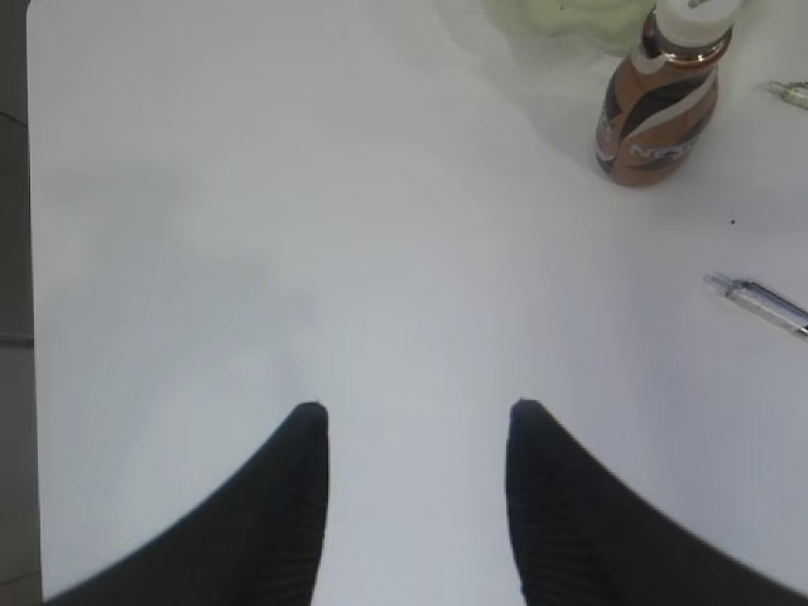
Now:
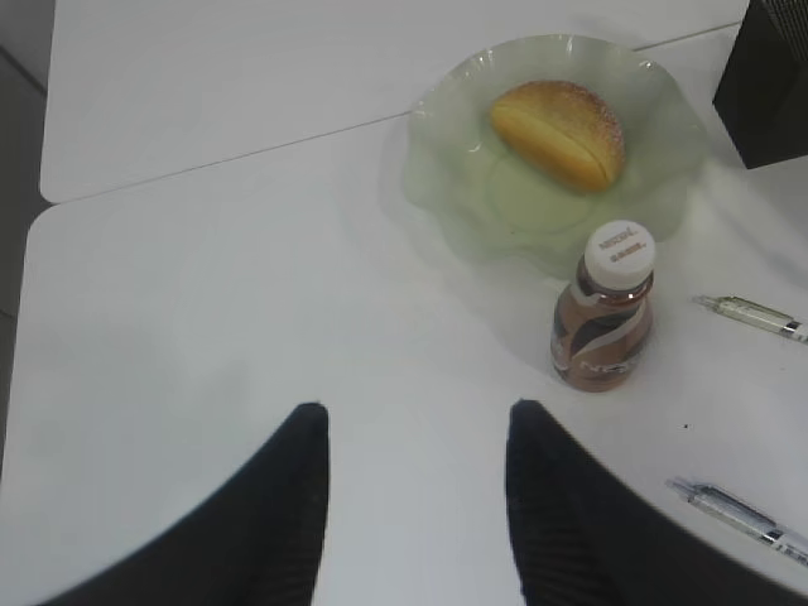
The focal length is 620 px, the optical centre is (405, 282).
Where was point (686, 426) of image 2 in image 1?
[733, 221]
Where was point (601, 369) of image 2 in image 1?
[653, 154]
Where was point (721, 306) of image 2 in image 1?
[791, 92]
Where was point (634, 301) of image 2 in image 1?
[706, 63]
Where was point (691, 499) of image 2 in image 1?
[729, 293]
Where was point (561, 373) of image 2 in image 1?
[604, 164]
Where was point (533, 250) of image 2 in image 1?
[584, 29]
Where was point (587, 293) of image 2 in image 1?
[653, 55]
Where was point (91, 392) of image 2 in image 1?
[111, 183]
